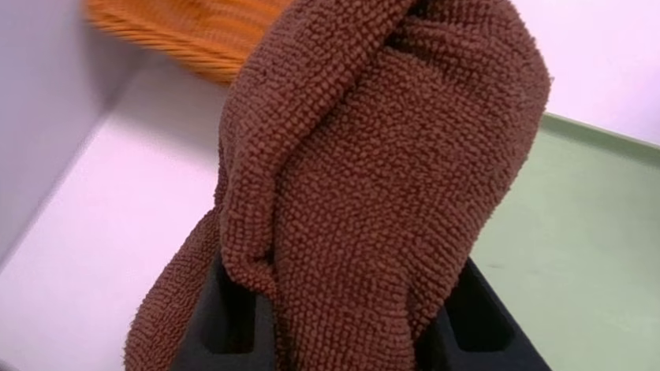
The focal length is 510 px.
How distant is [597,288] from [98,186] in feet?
1.139

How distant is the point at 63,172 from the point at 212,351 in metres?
0.357

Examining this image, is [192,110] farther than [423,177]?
Yes

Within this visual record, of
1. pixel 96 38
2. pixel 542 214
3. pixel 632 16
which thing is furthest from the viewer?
pixel 632 16

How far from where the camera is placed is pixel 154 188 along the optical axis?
372 mm

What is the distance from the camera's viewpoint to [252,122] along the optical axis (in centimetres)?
8.2

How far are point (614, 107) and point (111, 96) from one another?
0.369 metres

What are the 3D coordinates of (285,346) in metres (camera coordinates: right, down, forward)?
(-0.008, 0.027, 0.084)

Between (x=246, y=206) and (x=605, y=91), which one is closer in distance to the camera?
(x=246, y=206)

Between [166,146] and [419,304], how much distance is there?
0.338 meters

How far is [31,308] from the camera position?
34.2 cm

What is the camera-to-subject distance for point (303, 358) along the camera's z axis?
0.081m

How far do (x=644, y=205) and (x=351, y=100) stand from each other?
1.015 ft

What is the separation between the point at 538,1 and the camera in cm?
40.3

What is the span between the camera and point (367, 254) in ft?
0.259

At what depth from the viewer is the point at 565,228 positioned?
324 millimetres

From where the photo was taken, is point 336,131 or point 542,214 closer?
point 336,131

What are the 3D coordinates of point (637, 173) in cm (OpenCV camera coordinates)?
(19.2, -0.7, 33.5)

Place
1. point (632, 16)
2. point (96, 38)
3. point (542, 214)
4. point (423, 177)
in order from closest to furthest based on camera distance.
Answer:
point (423, 177) < point (542, 214) < point (96, 38) < point (632, 16)

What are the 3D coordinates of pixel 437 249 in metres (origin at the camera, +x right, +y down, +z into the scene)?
(0.017, 0.010, 0.081)

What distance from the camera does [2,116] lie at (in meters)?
0.316

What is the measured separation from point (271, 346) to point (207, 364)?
0.40 inches

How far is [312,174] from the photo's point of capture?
0.082 m
